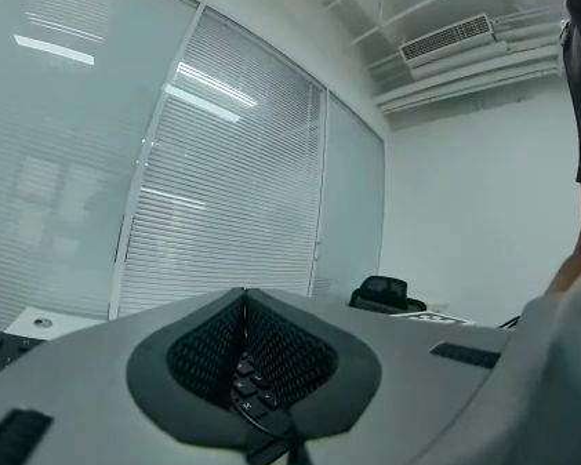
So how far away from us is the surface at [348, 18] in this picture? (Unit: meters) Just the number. 1.528
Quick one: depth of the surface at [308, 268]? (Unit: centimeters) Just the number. 130.0
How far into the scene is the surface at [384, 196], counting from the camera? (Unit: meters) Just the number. 2.065
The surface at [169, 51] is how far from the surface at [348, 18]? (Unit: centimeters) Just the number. 210.5
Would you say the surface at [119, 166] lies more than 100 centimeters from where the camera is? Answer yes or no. no
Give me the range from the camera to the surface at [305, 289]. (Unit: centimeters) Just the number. 129.8
